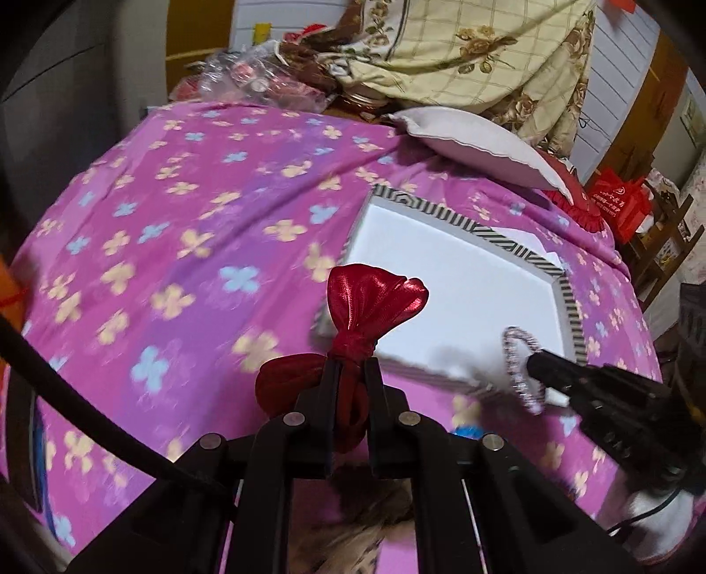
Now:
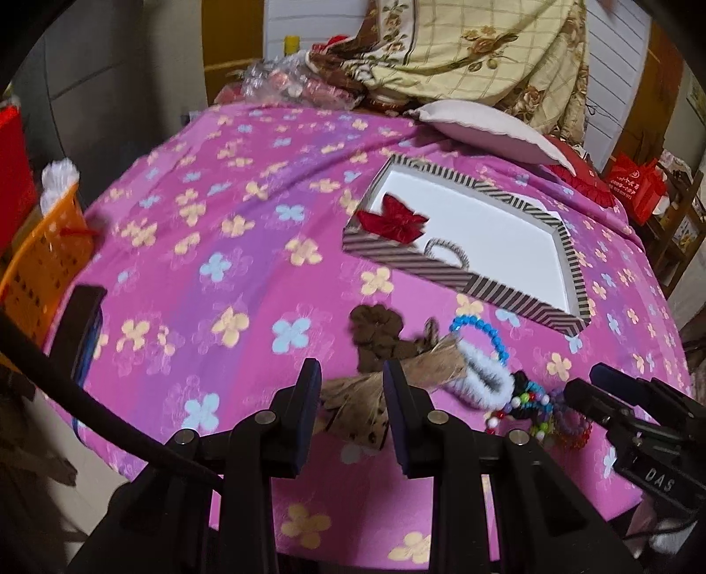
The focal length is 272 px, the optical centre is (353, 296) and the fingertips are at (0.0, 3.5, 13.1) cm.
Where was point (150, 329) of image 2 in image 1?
[93, 448]
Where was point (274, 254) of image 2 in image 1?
[221, 352]
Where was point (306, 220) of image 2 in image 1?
[261, 293]
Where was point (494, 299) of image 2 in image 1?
[495, 399]
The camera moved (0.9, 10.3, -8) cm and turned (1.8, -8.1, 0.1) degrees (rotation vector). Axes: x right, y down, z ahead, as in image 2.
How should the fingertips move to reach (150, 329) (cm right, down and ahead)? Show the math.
Match in image 1: (93, 448)
Lens distortion: too large to triangulate
Depth by eye: about 22.9 cm
Right of the camera: about -21.7 cm
Down from the camera: about 3.4 cm
From the fingertips = (right, down, depth) - fingertips = (-21.7, 3.4, 22.9) - (0.0, 3.5, 13.1) = (-21.7, -0.1, 9.8) cm
Is that point where the fingertips would close? no
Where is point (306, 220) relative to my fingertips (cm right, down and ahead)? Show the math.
Match in image 1: (261, 293)
Lens distortion: small
Corrected for the turn = (261, 293) rotated by (-1.8, 8.1, -0.1) degrees = (302, 302)
Parallax in y = 302 - 220 = 82 px
Pixels from centre = 302 - 296 = 6 px
Depth = (focal length * move down - pixels from centre * move ahead) / parallax = (272 * 10.3 - 6 * (-8)) / 82 = (2801.6 - (-48)) / 82 = 2849.6 / 82 = 34.8 cm
Right of the camera: about -6.2 cm
Down from the camera: about -10.2 cm
From the fingertips = (right, down, depth) - fingertips = (-6.2, -10.2, 34.8) - (0.0, 3.5, 13.1) = (-6.2, -13.7, 21.7) cm
Is that point where the fingertips would close? no
